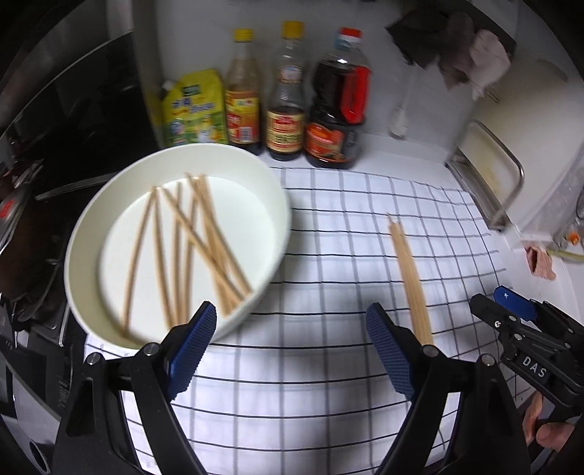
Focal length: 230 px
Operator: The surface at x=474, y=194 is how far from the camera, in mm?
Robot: 369
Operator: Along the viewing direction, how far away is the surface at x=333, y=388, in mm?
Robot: 196
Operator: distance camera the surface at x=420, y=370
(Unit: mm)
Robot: 63
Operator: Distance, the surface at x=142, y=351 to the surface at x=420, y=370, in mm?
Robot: 105
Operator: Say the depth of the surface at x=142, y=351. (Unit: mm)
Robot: 65
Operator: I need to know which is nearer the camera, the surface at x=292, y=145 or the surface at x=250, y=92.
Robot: surface at x=250, y=92
